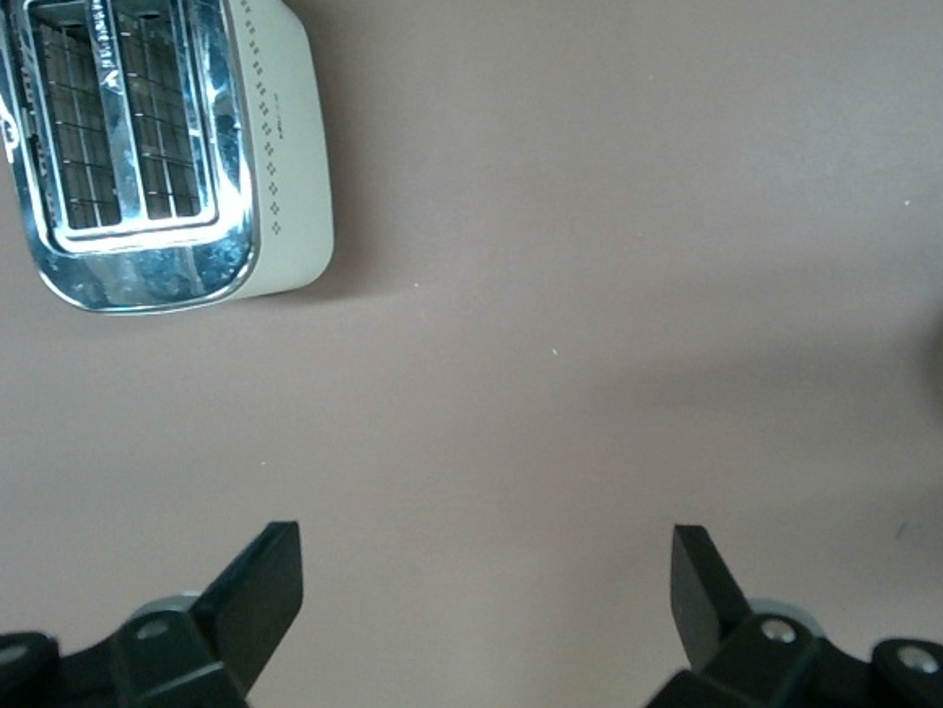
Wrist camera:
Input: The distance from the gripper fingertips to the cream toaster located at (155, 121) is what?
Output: 396 millimetres
